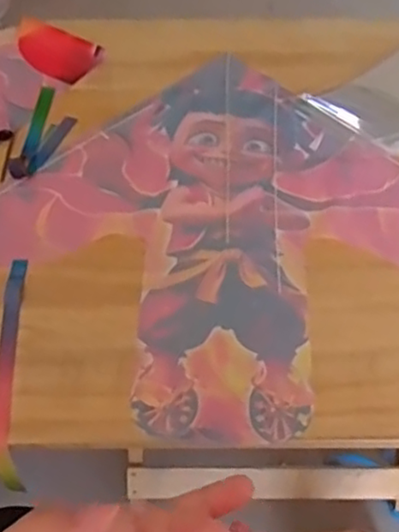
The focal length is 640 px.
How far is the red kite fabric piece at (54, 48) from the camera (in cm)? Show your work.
Edges: (18, 29), (98, 62)
Physical size ~ 13.8 cm
Size in the image = sqrt((98 - 18)**2 + (62 - 29)**2) = 87 px
Distance = focal length * physical size / size in the image = 640 * 13.8 / 87 = 101.5 cm
